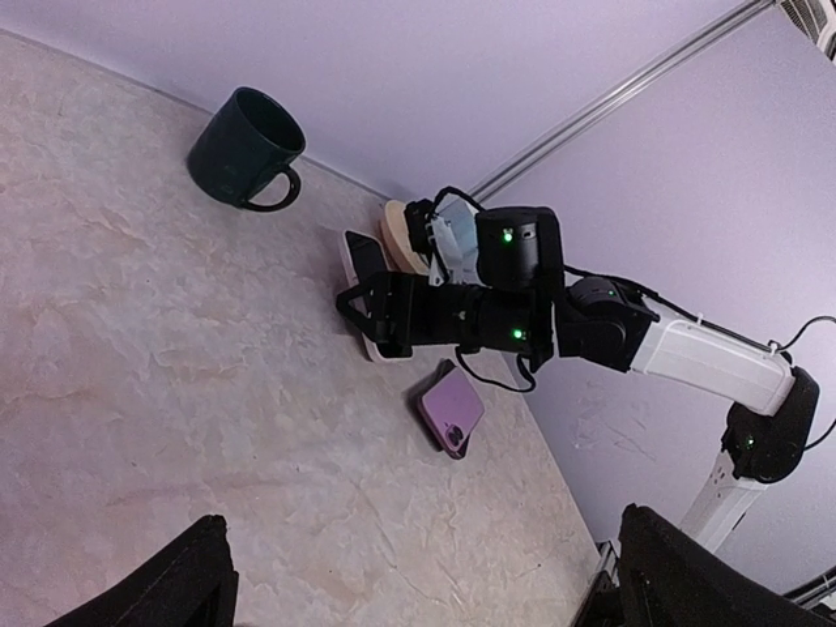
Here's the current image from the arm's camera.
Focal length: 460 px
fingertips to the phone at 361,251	43.0 cm
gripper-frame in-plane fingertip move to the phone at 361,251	left 6.3 cm, then down 7.1 cm
